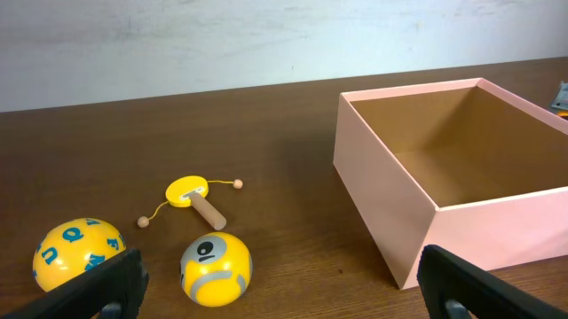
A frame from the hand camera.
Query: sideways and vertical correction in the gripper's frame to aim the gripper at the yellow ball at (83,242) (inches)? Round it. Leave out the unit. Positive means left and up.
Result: 6, -3
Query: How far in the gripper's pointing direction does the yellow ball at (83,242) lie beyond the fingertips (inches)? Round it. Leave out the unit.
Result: 4
